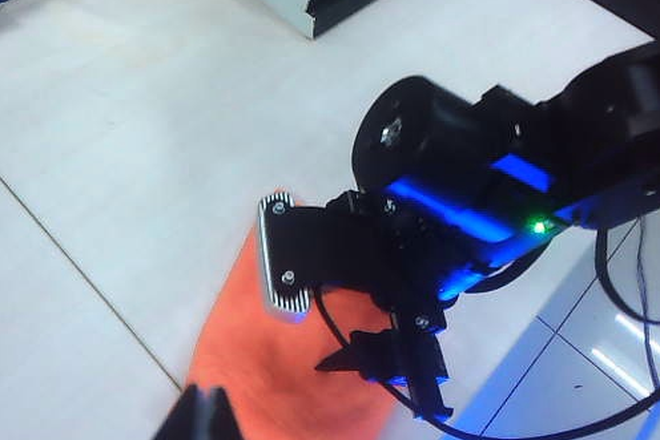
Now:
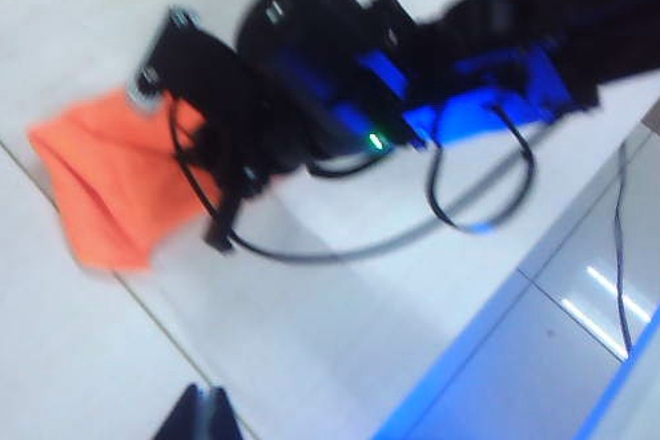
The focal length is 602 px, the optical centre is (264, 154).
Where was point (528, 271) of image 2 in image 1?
[551, 322]
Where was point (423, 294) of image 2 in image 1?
hidden
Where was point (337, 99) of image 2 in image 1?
moved
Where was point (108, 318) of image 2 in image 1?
[127, 377]
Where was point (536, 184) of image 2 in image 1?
hidden
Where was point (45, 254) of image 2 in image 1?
[66, 314]
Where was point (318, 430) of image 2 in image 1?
out of view
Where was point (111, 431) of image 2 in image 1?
out of view
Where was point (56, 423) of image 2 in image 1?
out of view
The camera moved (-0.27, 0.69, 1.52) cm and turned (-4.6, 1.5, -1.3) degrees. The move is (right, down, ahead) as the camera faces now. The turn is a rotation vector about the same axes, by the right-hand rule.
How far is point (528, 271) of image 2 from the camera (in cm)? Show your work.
In image 1: (551, 322)
Lens distortion: small
Without the rotation = (551, 322) rotated by (4.6, -1.5, 1.3) degrees = (523, 275)
Disparity in x = 523 − 528 = -5 px, too small to triangulate
Depth ≈ 134.8 cm
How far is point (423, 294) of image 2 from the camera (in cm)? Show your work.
In image 1: hidden, so can't triangulate
Depth ≈ 45.4 cm
